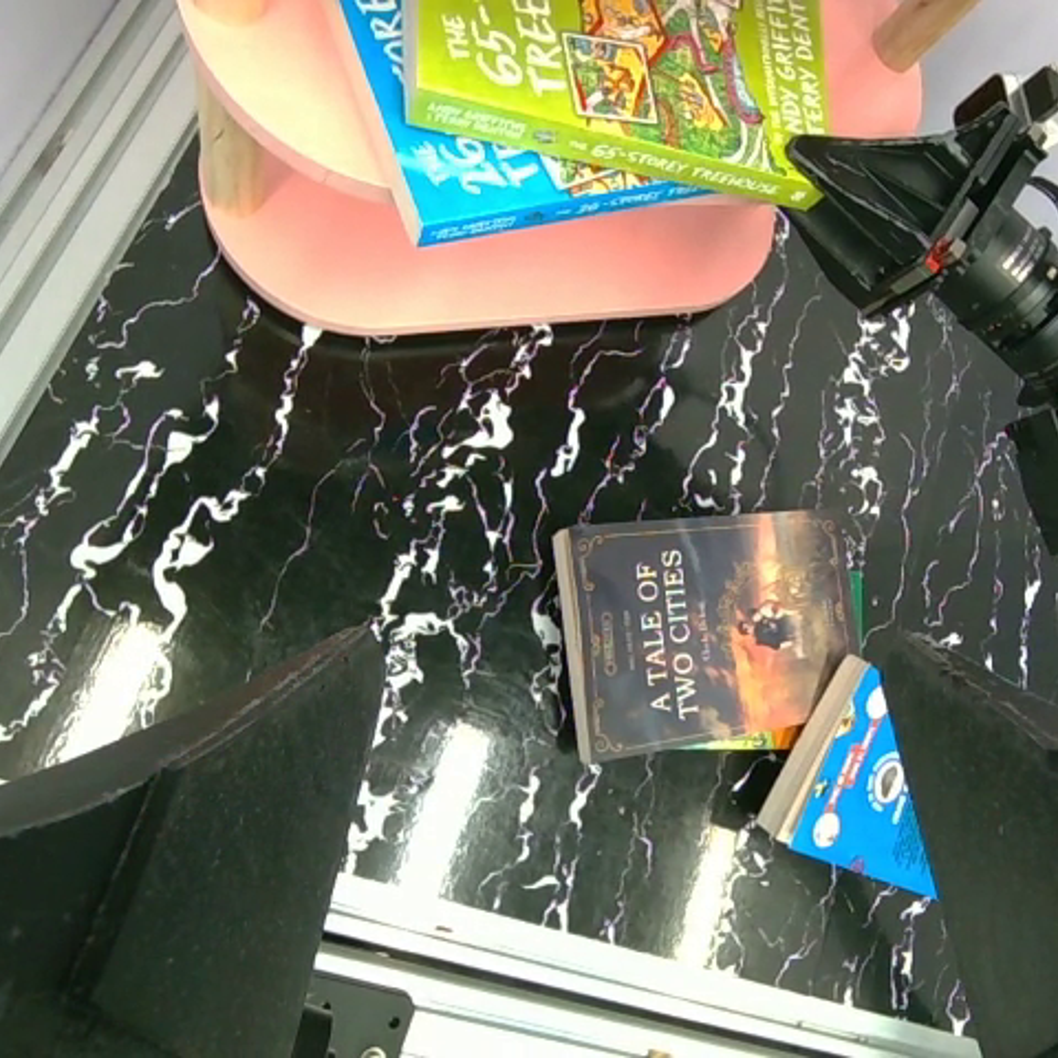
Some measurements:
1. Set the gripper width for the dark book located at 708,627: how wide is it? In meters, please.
about 0.142 m
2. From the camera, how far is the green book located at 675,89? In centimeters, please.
about 37.9 cm
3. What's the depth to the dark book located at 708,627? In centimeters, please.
about 56.4 cm
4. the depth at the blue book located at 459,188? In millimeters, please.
about 358 mm
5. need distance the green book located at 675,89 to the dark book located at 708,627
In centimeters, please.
about 31.9 cm
